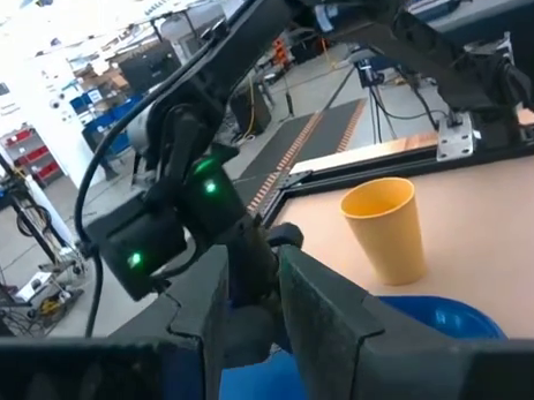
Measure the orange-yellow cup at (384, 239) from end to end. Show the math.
Real size ≈ 12.5 cm
Edge pixels: (375, 180), (391, 284)
Size in pixels = √((391 - 375)² + (284 - 180)²) = 105 px
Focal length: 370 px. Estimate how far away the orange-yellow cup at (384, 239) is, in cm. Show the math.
Distance = focal length × real size / size in pixels = 370 × 12.5 / 105 = 44.0 cm
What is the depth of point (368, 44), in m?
0.414
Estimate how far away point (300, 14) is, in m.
0.349
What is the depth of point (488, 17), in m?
0.781
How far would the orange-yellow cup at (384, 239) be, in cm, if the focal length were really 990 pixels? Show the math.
Distance = focal length × real size / size in pixels = 990 × 12.5 / 105 = 117.9 cm
